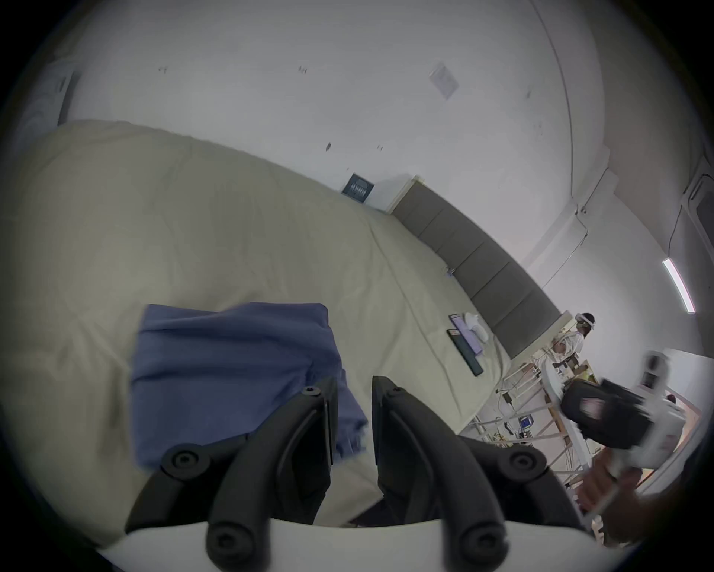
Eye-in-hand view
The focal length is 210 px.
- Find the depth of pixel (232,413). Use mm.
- Pixel (232,413) sits 134 mm from the camera.
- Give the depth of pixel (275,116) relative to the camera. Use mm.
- In camera coordinates, pixel (275,116) has a depth of 724 mm.
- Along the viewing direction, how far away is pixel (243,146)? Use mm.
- The distance between the lens and pixel (243,146) is 765 mm.
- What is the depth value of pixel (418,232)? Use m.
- Looking through the camera, pixel (418,232) is about 1.144 m away.
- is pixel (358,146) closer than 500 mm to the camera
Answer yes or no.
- No.
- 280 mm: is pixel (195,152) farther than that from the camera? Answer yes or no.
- Yes.
